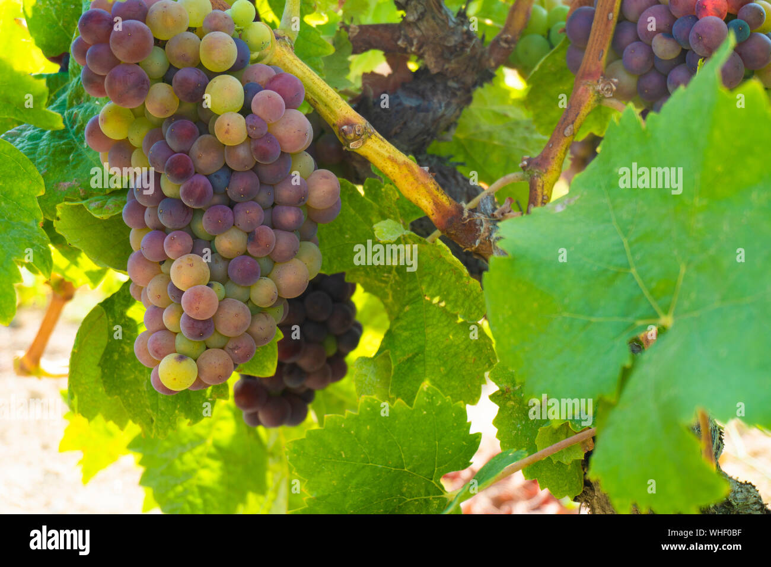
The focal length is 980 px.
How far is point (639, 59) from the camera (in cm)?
43.7
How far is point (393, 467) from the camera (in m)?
0.393
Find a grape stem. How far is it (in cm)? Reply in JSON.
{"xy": [388, 159], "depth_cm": 40.5}
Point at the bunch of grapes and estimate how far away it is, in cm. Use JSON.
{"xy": [303, 354], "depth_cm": 49.5}
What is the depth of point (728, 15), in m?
0.429
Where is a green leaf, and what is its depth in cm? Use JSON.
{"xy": [384, 456], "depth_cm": 39.3}
